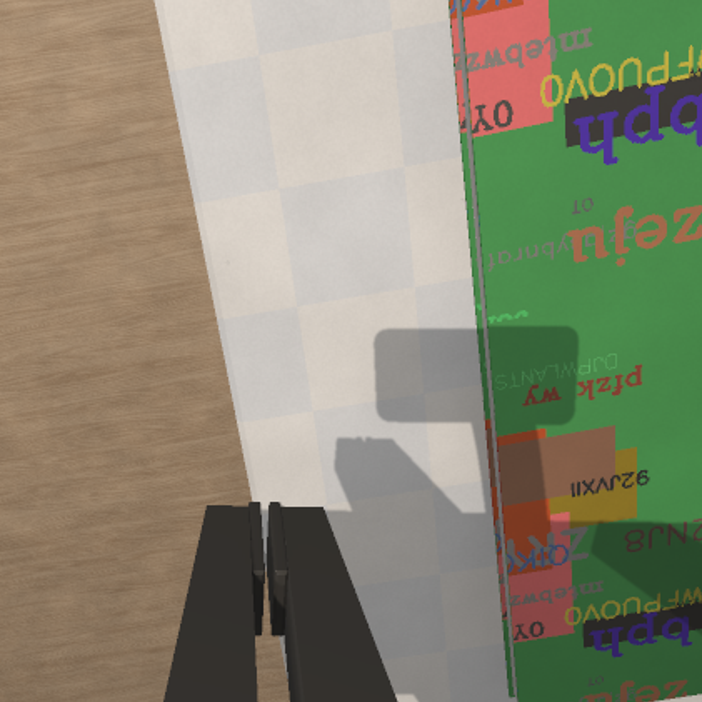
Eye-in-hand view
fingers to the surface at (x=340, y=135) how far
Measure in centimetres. 12.4
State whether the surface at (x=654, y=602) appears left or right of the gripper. right
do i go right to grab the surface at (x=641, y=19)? yes
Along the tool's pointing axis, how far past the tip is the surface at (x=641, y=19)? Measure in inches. 4.1
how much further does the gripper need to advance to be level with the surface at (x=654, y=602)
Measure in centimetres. 10.2
